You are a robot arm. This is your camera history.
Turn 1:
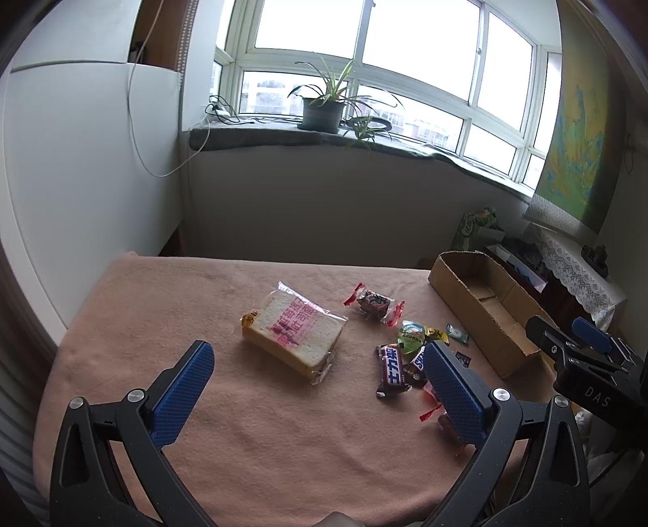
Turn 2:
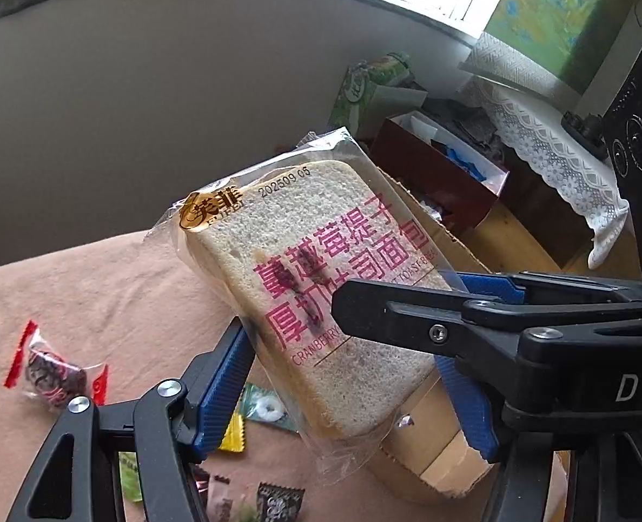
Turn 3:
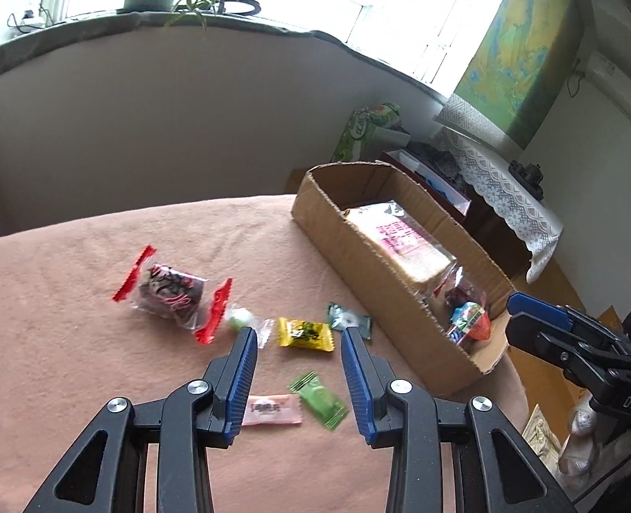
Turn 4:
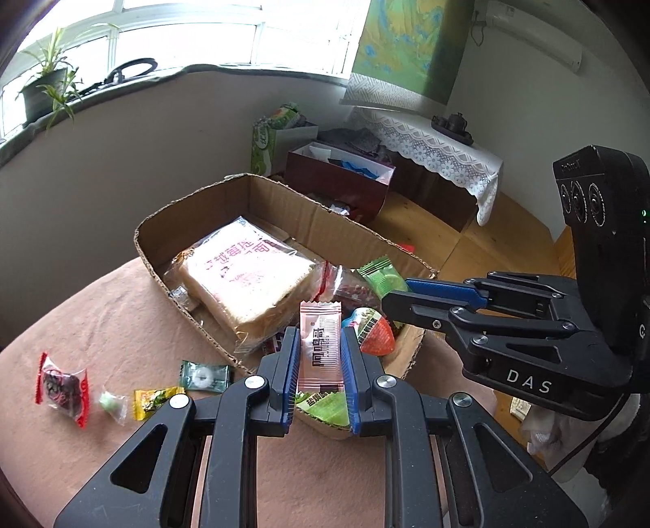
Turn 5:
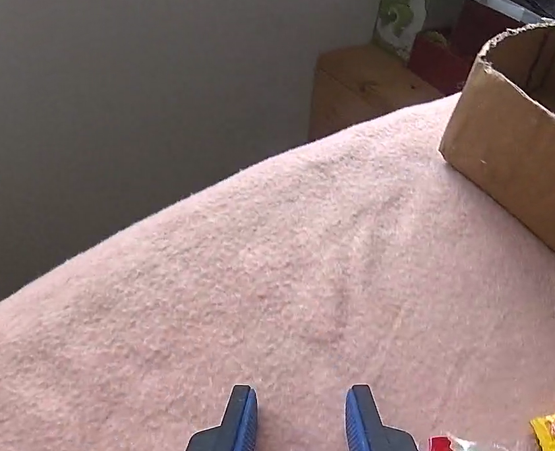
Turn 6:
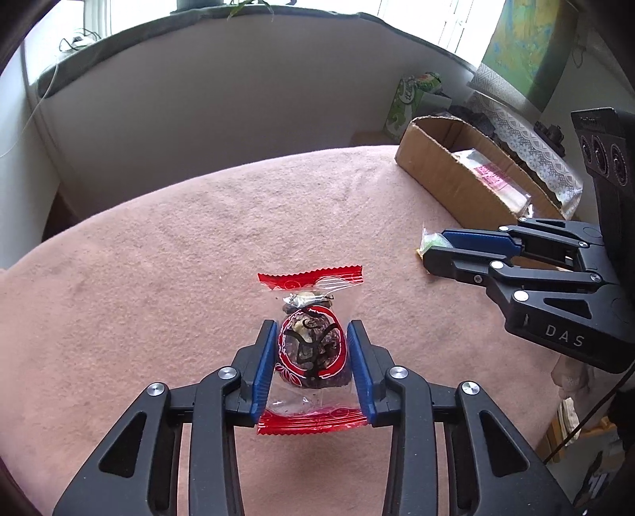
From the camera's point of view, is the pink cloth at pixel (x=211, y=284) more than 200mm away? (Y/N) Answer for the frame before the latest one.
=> N
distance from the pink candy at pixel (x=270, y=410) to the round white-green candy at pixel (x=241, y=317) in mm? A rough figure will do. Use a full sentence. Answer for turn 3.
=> Between the pink candy at pixel (x=270, y=410) and the round white-green candy at pixel (x=241, y=317), the distance is 72mm.
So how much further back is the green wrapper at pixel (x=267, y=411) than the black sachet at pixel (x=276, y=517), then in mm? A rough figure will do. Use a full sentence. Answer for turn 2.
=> From the camera, the green wrapper at pixel (x=267, y=411) is more distant than the black sachet at pixel (x=276, y=517) by 52mm.
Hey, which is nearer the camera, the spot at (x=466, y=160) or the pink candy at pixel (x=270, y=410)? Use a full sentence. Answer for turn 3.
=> Of the two, the spot at (x=466, y=160) and the pink candy at pixel (x=270, y=410), the one nearest the camera is the pink candy at pixel (x=270, y=410).
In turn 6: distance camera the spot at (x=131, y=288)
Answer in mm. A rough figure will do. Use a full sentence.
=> The spot at (x=131, y=288) sits 149mm from the camera.
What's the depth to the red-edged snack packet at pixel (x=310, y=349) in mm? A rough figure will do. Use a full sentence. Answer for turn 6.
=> From the lens, the red-edged snack packet at pixel (x=310, y=349) is about 101mm away.
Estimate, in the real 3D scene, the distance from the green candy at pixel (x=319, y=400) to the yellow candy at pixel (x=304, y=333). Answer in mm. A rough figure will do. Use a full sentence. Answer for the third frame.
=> As the crow flies, the green candy at pixel (x=319, y=400) to the yellow candy at pixel (x=304, y=333) is 55mm.
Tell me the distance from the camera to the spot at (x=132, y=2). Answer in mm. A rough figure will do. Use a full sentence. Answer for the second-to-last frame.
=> Relative to the camera, the spot at (x=132, y=2) sits at a depth of 458mm.
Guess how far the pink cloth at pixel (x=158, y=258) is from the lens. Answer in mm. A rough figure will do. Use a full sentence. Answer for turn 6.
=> The scene depth at the pink cloth at pixel (x=158, y=258) is 166mm.
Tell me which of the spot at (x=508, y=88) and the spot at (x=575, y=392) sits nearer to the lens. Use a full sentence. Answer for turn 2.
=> Checking the spot at (x=508, y=88) against the spot at (x=575, y=392), the one with less depth is the spot at (x=575, y=392).
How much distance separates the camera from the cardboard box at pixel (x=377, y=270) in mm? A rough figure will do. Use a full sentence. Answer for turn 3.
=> The z-distance from the camera to the cardboard box at pixel (x=377, y=270) is 227mm.
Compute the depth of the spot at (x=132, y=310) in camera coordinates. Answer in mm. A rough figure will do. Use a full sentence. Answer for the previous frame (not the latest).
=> In camera coordinates, the spot at (x=132, y=310) has a depth of 140mm.
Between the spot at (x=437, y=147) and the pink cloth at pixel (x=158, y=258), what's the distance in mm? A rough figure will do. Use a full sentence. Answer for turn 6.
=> distance from the spot at (x=437, y=147) to the pink cloth at pixel (x=158, y=258) is roughly 282mm
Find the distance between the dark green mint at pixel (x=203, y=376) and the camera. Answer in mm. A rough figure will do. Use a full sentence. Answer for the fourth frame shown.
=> The dark green mint at pixel (x=203, y=376) sits 174mm from the camera.
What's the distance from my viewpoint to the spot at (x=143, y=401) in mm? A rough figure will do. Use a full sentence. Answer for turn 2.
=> The spot at (x=143, y=401) has a depth from the camera of 73mm.
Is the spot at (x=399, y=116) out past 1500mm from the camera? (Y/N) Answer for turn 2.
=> N
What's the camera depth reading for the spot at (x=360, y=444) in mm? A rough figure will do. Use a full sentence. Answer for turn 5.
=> The camera sees the spot at (x=360, y=444) at a depth of 87mm.
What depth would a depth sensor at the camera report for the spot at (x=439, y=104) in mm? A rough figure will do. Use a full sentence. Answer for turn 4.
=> The spot at (x=439, y=104) has a depth from the camera of 1488mm.
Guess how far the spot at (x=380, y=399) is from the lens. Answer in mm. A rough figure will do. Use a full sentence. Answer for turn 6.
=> The spot at (x=380, y=399) is at a depth of 70mm.
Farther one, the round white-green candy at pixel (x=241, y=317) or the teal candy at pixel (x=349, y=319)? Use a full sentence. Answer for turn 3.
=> Between the round white-green candy at pixel (x=241, y=317) and the teal candy at pixel (x=349, y=319), the object deeper in the scene is the teal candy.
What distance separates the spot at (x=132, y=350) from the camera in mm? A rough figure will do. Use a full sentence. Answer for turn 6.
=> The camera is separated from the spot at (x=132, y=350) by 127mm.
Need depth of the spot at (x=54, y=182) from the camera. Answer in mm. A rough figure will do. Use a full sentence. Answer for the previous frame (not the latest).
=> In camera coordinates, the spot at (x=54, y=182) has a depth of 565mm.
